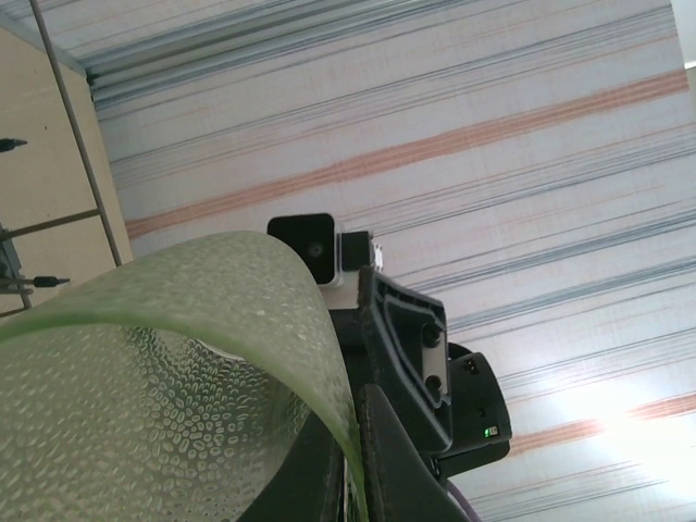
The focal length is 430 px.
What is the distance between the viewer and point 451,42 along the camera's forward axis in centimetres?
69.4

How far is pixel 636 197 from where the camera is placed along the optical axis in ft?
2.29

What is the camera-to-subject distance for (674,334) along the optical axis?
0.70 meters

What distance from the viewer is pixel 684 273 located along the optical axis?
69.9 cm

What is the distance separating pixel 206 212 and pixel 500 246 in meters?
0.50

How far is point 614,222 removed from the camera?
70.0 cm

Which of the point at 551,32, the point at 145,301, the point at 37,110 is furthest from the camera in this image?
the point at 551,32

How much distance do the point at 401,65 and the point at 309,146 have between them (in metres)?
0.20

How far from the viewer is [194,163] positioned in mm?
717

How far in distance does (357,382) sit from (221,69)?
27.46 inches

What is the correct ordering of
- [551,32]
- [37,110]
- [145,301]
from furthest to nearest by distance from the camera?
[551,32]
[37,110]
[145,301]

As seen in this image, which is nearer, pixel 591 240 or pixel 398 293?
pixel 398 293

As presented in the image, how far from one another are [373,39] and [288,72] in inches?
5.93

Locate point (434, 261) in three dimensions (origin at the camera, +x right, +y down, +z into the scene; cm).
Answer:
(15.2, 0.6, 71.3)

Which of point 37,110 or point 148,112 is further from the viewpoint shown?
point 148,112

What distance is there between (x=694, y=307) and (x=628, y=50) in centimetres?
43.8

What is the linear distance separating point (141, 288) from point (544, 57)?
791mm

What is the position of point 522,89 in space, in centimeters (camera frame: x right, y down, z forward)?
(29.6, -27.8, 69.5)

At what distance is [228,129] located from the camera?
713 mm

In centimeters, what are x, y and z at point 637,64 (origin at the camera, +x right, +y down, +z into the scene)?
(48.2, -31.7, 68.7)

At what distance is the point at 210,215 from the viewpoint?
2.361 ft

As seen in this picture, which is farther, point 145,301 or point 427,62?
point 427,62

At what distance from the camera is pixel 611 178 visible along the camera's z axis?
0.70 metres
